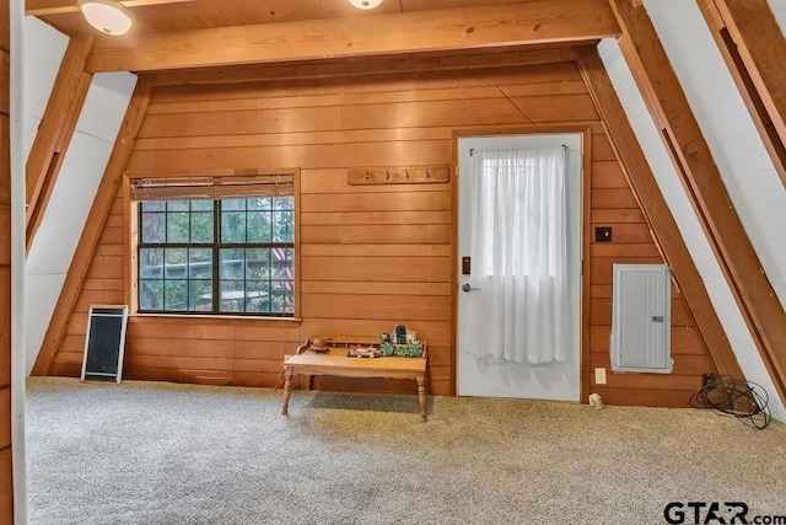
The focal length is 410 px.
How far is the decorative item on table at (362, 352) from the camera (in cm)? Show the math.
Edges: (347, 352), (381, 352)
True size ≈ 23.5 cm
Size in pixels = 381 − 347 = 34 px
Distance = focal length × true size / size in pixels = 410 × 23.5 / 34 = 283.4 cm
